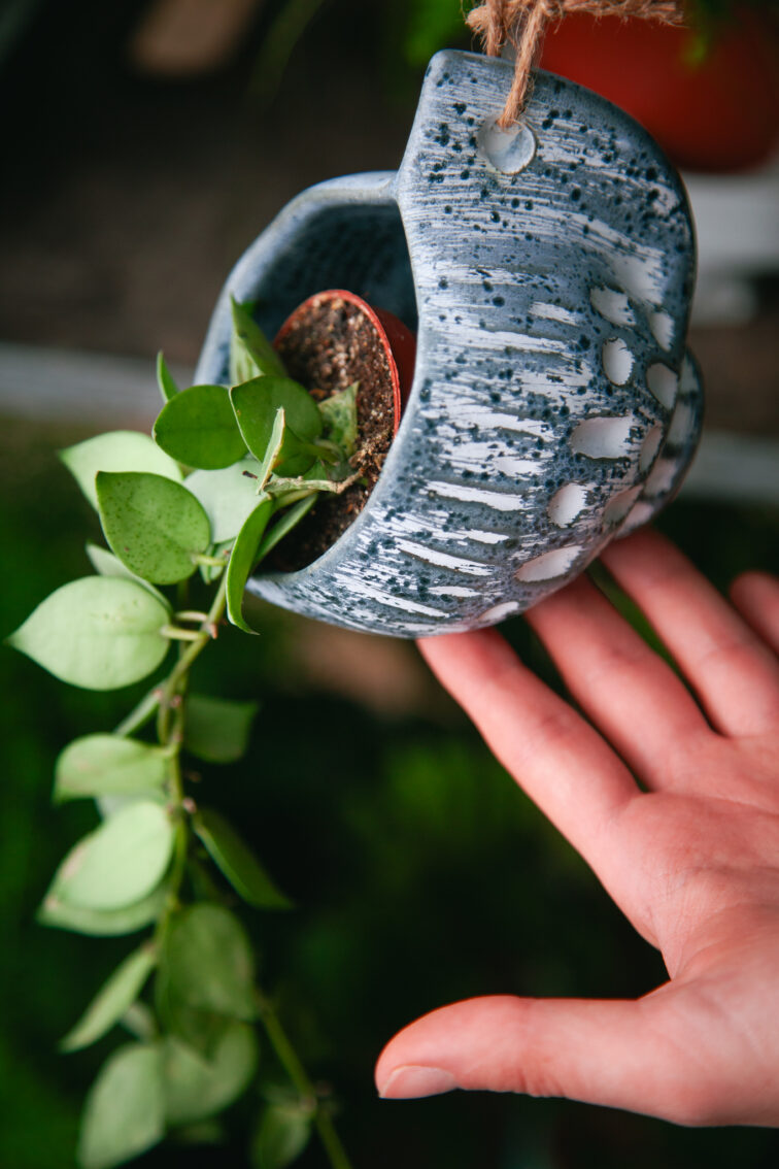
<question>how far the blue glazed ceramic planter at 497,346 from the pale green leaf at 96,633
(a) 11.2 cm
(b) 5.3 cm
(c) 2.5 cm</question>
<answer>(a) 11.2 cm</answer>
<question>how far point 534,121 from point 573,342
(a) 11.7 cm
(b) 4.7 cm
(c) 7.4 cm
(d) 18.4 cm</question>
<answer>(b) 4.7 cm</answer>
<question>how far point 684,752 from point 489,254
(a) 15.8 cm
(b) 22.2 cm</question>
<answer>(a) 15.8 cm</answer>
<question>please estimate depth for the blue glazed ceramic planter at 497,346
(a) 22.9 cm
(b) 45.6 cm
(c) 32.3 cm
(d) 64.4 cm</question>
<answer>(a) 22.9 cm</answer>
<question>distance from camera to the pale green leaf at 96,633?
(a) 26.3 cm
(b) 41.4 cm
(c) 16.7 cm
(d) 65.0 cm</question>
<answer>(a) 26.3 cm</answer>
